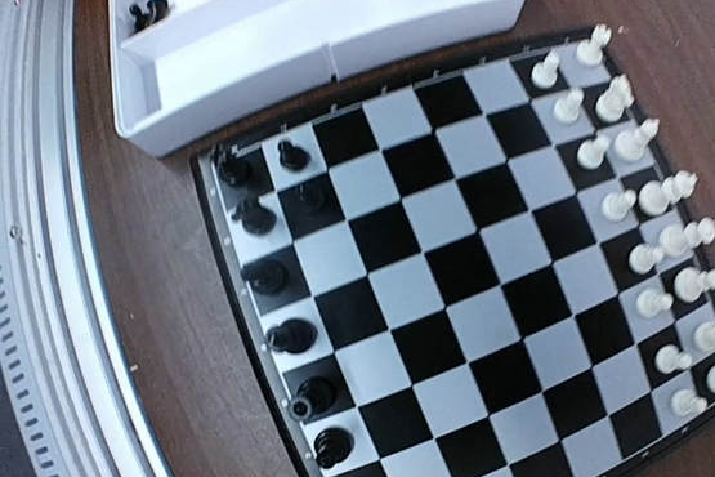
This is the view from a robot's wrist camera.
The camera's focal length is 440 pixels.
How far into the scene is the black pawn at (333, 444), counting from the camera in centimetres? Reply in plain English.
It's about 21.3 centimeters away.

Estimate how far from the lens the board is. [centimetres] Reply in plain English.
Close to 23.2 centimeters.

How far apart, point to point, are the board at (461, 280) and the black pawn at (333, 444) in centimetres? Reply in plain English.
approx 11.0 centimeters

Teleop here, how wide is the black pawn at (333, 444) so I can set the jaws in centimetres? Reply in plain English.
I'd put it at 1.8 centimeters.

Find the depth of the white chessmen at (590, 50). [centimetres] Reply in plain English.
The depth is 24.2 centimeters.

